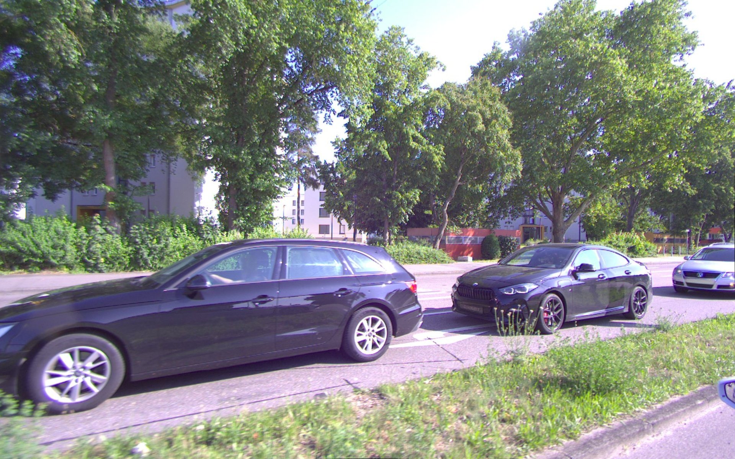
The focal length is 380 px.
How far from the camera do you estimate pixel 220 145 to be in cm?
1626

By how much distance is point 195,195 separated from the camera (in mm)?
35911

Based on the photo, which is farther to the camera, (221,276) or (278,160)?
(278,160)

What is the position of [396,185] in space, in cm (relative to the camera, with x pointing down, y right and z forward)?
(-242, 142, 2032)

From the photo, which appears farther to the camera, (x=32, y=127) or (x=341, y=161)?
(x=341, y=161)

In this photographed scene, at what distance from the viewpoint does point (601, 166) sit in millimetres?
29713

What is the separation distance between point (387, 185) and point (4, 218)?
15.9m

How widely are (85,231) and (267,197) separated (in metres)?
7.08

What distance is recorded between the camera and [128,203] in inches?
599

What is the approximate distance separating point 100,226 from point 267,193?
7.34 m

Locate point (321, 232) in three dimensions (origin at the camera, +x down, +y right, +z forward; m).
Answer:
(0.05, -8.83, 68.52)

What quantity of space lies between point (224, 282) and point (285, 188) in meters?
14.5

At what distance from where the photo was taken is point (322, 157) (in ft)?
149

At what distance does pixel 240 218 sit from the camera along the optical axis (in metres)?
17.4

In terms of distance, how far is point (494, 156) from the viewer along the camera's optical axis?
21021 millimetres

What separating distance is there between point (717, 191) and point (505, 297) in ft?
155

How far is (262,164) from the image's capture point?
17.4 metres

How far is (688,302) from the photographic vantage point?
8965 mm

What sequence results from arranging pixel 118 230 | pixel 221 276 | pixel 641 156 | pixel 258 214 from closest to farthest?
pixel 221 276 < pixel 118 230 < pixel 258 214 < pixel 641 156

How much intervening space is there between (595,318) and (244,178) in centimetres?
1461

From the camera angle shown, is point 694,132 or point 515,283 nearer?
point 515,283

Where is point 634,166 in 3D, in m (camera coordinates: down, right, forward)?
(-5.14, 21.52, 30.65)

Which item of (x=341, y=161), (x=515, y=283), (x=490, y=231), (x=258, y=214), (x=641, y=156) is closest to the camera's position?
(x=515, y=283)
